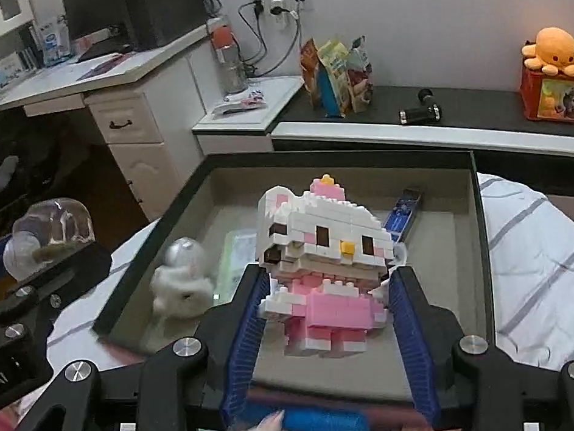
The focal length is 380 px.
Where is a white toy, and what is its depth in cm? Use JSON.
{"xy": [322, 244], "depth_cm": 10.5}
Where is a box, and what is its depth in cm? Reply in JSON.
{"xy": [562, 99], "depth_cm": 93.9}
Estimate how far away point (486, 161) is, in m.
0.978
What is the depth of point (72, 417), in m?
0.048
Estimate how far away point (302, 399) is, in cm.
18.4
